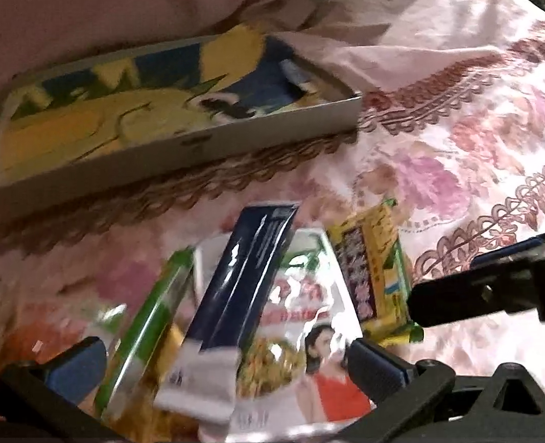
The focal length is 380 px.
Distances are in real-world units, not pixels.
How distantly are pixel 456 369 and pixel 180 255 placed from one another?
203mm

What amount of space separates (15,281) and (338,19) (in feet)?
1.901

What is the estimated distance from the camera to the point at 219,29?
53.2cm

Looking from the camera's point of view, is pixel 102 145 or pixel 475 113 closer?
pixel 102 145

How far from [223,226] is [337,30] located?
420 mm

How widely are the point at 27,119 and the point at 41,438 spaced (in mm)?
430

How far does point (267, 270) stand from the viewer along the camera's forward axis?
24.3 cm

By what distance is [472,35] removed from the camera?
0.485 metres

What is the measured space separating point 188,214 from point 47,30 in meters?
0.393

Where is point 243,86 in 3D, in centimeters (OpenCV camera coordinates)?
(-3.0, -15.7, 42.2)

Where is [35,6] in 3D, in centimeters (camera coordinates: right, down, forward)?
(-32.4, -32.0, 40.0)

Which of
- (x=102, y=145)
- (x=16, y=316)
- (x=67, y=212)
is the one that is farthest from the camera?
(x=102, y=145)

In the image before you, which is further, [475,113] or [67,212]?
[475,113]

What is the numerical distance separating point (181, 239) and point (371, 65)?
29.3 centimetres

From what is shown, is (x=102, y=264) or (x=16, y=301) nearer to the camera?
(x=16, y=301)

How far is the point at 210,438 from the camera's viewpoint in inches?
6.82

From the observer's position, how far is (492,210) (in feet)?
1.051

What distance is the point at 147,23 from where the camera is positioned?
47.4 centimetres

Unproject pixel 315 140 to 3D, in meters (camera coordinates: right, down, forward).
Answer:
(0.041, -0.075, 0.347)

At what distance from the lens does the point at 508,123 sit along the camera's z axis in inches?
15.79

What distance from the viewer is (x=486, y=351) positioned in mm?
234

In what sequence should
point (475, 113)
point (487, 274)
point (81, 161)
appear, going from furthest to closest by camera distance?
point (475, 113) > point (81, 161) > point (487, 274)

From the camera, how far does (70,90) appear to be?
1.336 feet
